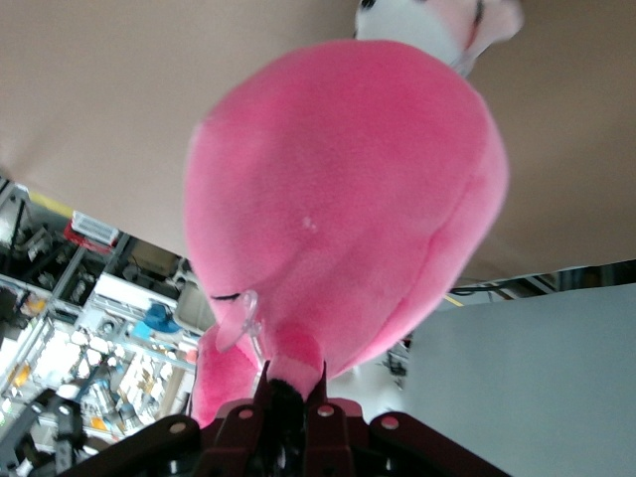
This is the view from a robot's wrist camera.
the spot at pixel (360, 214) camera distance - 142 mm
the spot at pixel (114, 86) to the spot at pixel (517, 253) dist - 858 mm
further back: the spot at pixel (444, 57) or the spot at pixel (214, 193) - the spot at pixel (444, 57)
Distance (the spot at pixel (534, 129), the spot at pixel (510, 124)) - 33 mm
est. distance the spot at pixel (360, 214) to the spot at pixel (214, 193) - 58 mm
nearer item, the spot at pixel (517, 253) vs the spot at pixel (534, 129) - the spot at pixel (534, 129)
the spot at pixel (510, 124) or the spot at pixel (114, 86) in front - the spot at pixel (510, 124)
